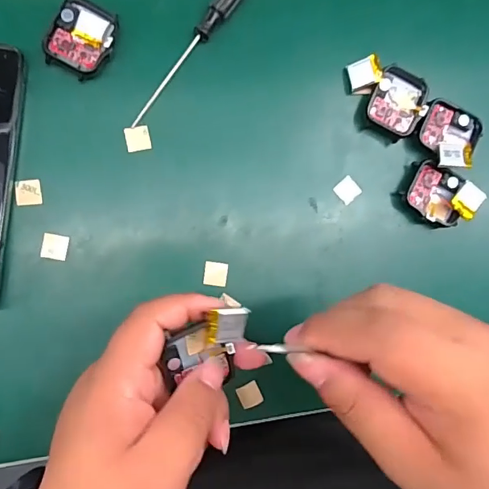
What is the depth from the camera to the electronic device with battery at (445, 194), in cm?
31.7
